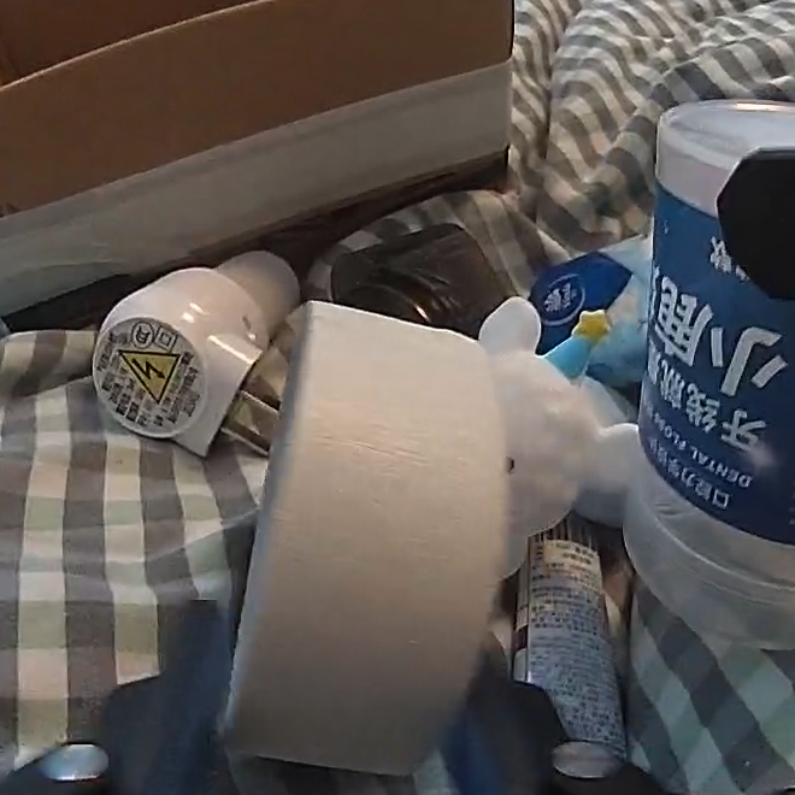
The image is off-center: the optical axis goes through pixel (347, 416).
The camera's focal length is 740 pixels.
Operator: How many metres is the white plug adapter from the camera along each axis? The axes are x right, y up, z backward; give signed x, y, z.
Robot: [-0.037, 0.019, -0.190]
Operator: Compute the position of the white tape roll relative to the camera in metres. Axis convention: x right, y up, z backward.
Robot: [0.006, -0.012, -0.092]
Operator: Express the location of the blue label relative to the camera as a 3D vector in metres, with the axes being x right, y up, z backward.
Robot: [0.065, 0.008, -0.088]
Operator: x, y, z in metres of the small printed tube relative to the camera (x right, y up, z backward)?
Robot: [0.062, -0.047, -0.168]
